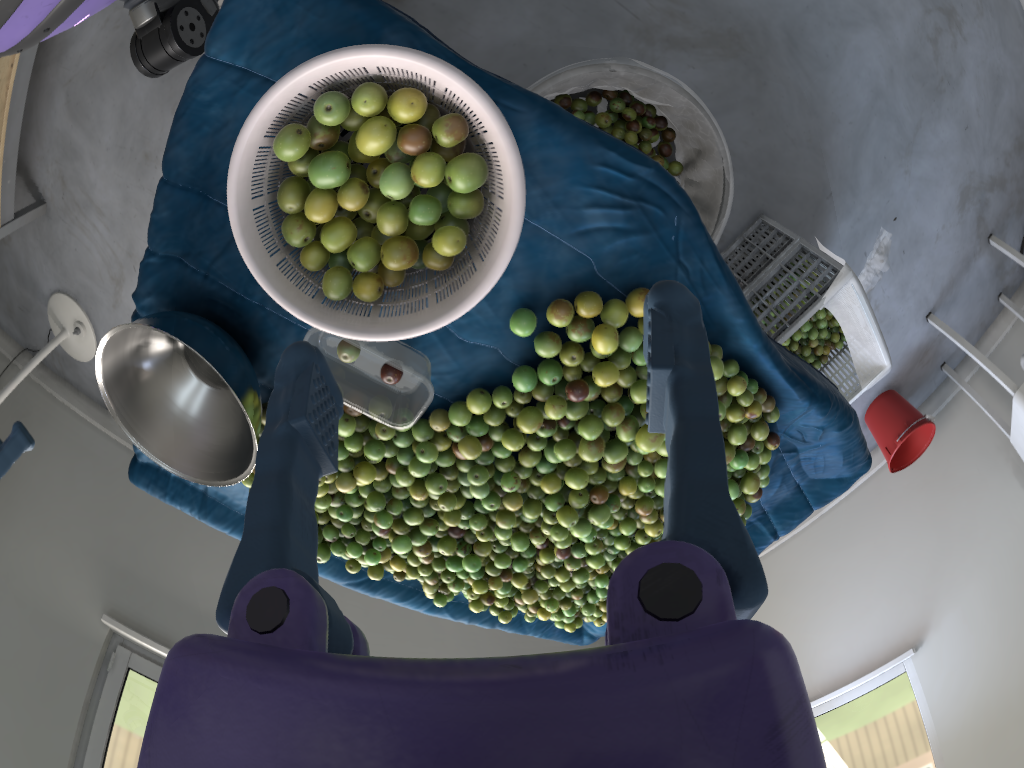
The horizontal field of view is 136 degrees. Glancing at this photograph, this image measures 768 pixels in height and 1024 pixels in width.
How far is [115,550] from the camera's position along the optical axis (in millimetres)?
1059

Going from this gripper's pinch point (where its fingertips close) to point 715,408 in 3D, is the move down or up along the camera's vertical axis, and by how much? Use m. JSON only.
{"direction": "down", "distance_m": 0.017}

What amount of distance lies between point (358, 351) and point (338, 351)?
2.4 centimetres

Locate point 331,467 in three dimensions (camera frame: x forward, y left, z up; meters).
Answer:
(0.113, 0.051, -0.023)

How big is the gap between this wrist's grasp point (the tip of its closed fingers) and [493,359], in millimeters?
394

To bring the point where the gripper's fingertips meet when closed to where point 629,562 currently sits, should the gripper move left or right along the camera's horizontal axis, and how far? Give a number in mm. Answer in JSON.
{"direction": "right", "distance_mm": 27}

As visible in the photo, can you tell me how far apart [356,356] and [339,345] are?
0.024 meters

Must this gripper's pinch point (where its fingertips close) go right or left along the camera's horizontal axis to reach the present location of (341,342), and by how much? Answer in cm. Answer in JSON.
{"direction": "left", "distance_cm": 19.1}

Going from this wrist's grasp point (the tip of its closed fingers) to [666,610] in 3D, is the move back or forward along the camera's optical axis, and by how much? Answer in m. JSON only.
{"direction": "back", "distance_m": 0.085}

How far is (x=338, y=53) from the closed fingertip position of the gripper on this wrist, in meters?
0.288

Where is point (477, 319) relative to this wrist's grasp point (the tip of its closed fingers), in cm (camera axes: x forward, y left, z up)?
(36.0, 3.0, 6.2)

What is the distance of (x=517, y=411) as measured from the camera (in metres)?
0.549

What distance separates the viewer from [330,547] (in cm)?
70.3

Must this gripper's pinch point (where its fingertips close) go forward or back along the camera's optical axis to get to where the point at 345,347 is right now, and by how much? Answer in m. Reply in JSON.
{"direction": "forward", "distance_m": 0.341}

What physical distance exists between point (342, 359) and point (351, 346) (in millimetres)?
20

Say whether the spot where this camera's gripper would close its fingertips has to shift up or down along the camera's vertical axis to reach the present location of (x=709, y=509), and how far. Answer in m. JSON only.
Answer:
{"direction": "down", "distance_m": 0.033}

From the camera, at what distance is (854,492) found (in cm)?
161.8

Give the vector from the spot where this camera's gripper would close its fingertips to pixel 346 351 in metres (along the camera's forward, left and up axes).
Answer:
(0.341, 0.182, 0.026)

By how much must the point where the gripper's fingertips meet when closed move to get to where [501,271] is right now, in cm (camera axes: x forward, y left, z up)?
(22.7, -0.1, 8.4)

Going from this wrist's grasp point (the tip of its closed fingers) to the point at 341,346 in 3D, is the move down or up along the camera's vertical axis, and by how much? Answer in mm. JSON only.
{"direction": "up", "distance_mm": 32}
